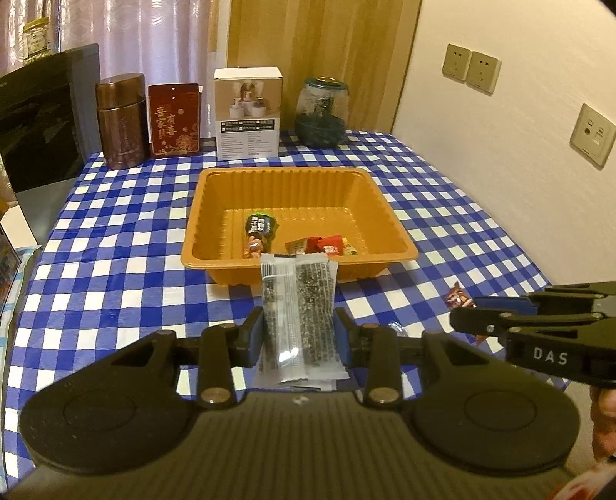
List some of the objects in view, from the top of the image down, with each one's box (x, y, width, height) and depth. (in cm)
1. beige wall socket: [442, 44, 29, 37], 52.0 cm
2. beige wall socket: [466, 52, 35, 42], 46.0 cm
3. white cardboard box: [214, 67, 68, 93], 50.7 cm
4. brown metal canister: [96, 73, 54, 97], 44.5 cm
5. glass jar: [295, 77, 54, 72], 61.0 cm
6. orange plastic basket: [181, 167, 237, 118], 47.6 cm
7. small snack packet: [243, 212, 34, 46], 40.8 cm
8. small snack packet: [316, 235, 27, 20], 38.9 cm
9. brown wrapped candy: [243, 235, 21, 23], 36.4 cm
10. small snack packet: [342, 237, 16, 18], 39.7 cm
11. small snack packet: [285, 237, 36, 18], 36.5 cm
12. red candy wrapper: [306, 237, 15, 16], 37.2 cm
13. red candy wrapper: [444, 282, 44, 63], 19.0 cm

